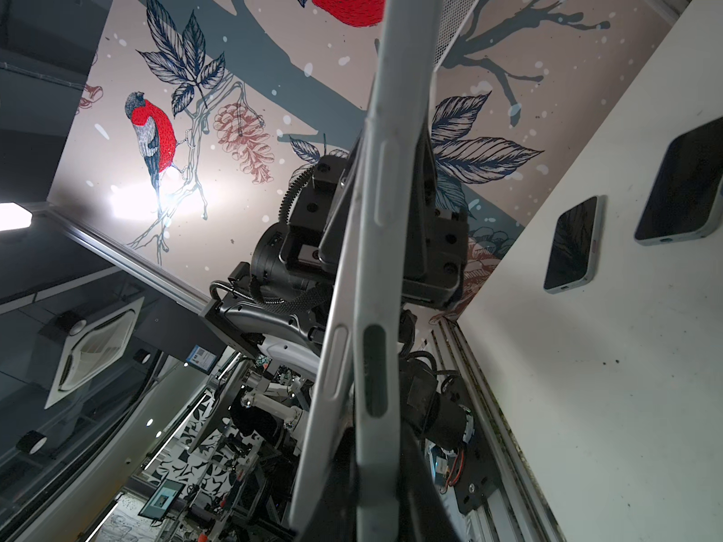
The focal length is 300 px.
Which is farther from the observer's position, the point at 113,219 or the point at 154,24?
the point at 113,219

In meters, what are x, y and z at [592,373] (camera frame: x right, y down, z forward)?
(0.251, 0.104, 0.320)

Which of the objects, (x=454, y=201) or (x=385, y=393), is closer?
(x=385, y=393)

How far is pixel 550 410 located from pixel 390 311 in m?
0.377

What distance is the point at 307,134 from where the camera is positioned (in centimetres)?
66.7

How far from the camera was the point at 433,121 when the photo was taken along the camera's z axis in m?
0.638

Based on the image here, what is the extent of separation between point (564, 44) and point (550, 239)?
0.383 metres

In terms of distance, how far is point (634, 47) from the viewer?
56.6 centimetres

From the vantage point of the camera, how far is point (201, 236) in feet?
2.440

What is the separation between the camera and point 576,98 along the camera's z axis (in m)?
0.599

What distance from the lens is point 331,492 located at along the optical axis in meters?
0.068

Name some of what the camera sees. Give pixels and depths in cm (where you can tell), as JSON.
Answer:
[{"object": "lit monitor", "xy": [164, 501]}, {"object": "tabletop", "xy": [648, 399], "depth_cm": 25.9}, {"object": "small blue-and-white label", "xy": [199, 358], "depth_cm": 90.7}, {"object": "phone", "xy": [571, 245], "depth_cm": 43.8}]

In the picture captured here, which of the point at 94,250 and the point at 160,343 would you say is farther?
the point at 160,343

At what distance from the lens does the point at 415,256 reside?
0.455ft

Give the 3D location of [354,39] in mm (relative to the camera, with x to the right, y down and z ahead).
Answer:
(-12, -437, 611)

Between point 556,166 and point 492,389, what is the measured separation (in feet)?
1.564

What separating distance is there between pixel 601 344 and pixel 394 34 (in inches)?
15.44

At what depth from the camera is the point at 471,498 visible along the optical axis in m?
0.372
